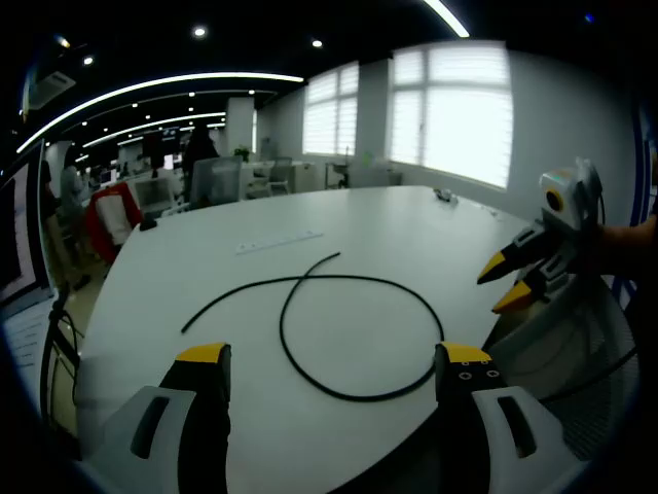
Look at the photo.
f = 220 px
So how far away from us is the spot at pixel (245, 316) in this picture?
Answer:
Approx. 0.36 metres.
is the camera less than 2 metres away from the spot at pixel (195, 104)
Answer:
No.
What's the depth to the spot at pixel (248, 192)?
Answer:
Approx. 2.76 metres.
